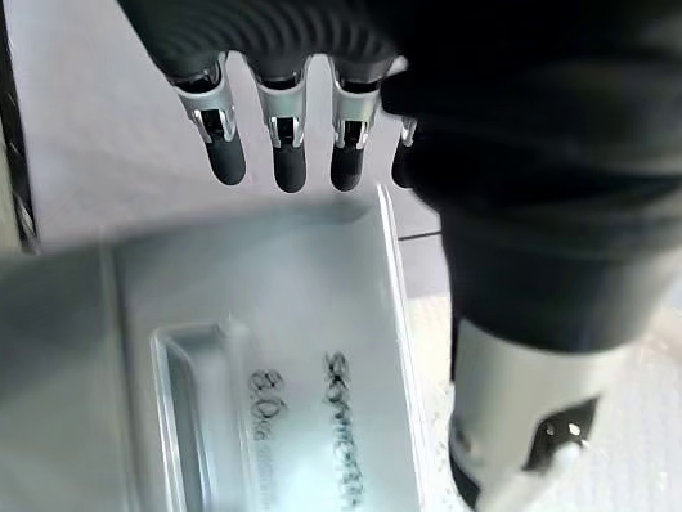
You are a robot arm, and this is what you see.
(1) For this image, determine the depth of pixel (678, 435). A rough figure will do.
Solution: Its depth is about 10 inches.
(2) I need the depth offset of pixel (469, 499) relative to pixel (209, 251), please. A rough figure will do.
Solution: Roughly -4 inches.
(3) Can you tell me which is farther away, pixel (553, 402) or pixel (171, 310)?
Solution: Pixel (171, 310) sits farther back.
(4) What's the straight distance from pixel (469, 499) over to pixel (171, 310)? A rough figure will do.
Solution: It comes to 7 inches.
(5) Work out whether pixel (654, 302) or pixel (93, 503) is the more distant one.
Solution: pixel (93, 503)
